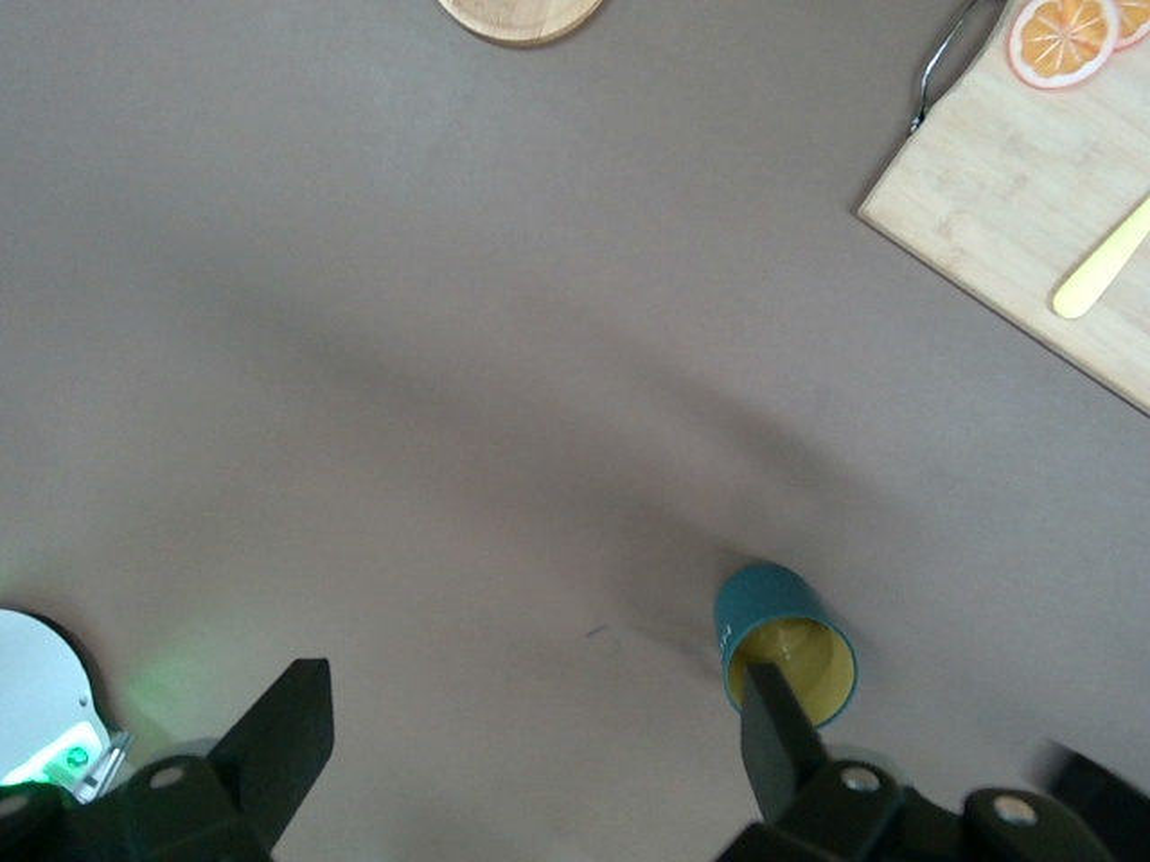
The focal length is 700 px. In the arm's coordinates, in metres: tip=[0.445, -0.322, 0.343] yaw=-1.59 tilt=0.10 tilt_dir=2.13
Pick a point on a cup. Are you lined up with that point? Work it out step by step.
Cup: pixel (796, 636)
Spot straight below the gripper: (605, 455)
Gap right in the picture ≈ 0.134 m
Gap up in the picture ≈ -0.125 m
Picture right, in the arm's axes = (cos(yaw), sin(yaw)) = (cos(-1.59), sin(-1.59)) = (-0.019, -1.000)
Picture up, in the arm's axes = (-sin(yaw), cos(yaw)) = (1.000, -0.019)
Move = gap right × picture right + gap up × picture up = 0.134 × (-0.019, -1.000) + (-0.125) × (1.000, -0.019) = (-0.128, -0.132) m
Goal = tip + move = (0.445, -0.322) + (-0.128, -0.132) = (0.317, -0.454) m
Distance to move = √((-0.128)² + (-0.132)²) = 0.184 m
Lined up (within 0.02 m)? 0.184 ≥ 0.02, so no
